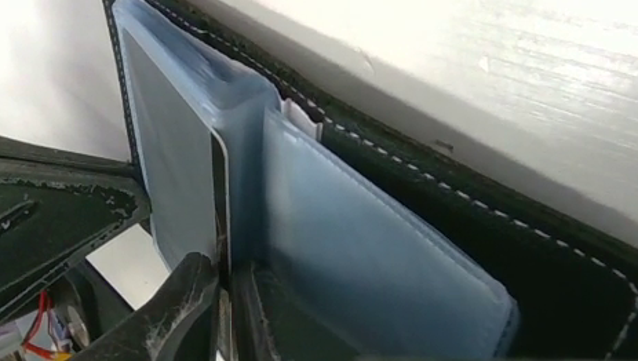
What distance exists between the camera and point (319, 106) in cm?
11.3

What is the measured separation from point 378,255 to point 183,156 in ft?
0.20

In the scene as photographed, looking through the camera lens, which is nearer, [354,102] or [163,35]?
[354,102]

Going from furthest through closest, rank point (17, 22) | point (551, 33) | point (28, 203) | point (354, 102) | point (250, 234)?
point (17, 22), point (28, 203), point (250, 234), point (354, 102), point (551, 33)

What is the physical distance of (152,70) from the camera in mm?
147

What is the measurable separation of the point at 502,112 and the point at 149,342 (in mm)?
63

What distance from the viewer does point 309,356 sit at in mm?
82

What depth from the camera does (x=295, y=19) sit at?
122 mm

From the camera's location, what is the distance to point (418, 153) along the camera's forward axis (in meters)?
0.10

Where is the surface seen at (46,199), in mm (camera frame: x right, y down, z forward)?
(-87, 6, 179)

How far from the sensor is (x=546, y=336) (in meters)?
0.10

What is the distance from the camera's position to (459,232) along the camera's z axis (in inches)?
3.97

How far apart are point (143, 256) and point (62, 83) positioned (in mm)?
85

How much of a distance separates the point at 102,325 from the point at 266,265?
247mm

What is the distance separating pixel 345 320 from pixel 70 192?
0.335ft

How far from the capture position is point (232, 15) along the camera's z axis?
0.14m

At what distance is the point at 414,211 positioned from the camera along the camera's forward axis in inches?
4.16

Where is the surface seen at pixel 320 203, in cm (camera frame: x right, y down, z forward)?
(0.0, 0.5, 11.9)

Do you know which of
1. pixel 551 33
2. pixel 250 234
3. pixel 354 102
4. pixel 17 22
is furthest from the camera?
pixel 17 22

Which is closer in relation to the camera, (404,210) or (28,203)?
(404,210)

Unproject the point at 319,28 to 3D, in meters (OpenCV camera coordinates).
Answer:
(0.000, -0.030, 0.118)

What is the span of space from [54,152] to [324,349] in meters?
0.14

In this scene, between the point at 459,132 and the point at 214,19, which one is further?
the point at 214,19
